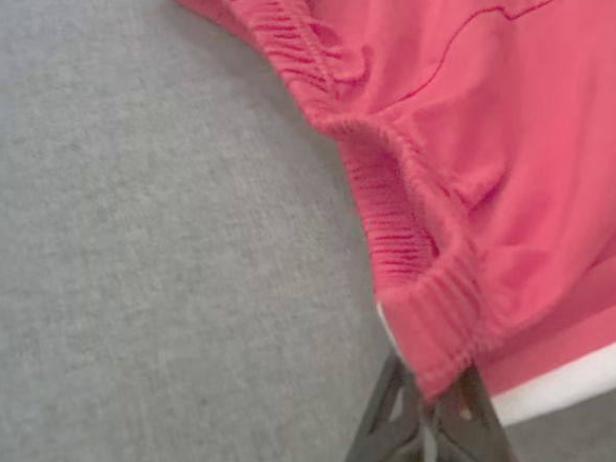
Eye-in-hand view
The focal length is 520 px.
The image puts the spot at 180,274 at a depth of 0.154m.
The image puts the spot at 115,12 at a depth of 0.210m.
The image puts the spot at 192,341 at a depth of 0.145m.
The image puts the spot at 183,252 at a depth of 0.157m.
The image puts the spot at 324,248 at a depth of 0.156m.
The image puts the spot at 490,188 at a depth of 0.148m.
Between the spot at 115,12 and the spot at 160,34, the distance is 0.020m.
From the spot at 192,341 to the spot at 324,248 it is 0.045m.
